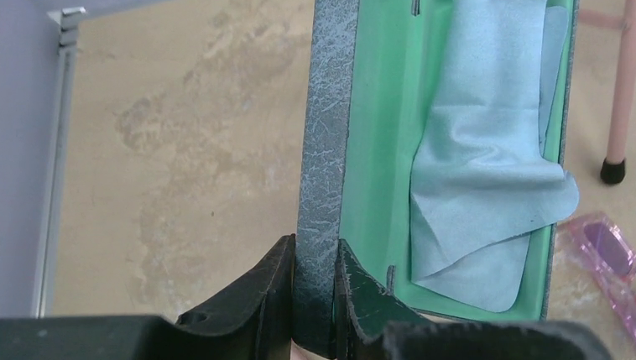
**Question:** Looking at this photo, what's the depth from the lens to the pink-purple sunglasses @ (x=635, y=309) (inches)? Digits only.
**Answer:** 12.4

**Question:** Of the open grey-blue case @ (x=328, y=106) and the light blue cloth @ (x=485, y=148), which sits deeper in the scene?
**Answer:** light blue cloth

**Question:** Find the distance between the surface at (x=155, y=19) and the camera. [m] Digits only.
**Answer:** 0.534

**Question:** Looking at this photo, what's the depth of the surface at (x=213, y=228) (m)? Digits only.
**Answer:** 0.412

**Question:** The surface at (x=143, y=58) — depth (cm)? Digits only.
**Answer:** 51.2

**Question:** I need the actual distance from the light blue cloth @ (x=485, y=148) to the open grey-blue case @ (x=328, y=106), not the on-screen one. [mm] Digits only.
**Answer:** 76

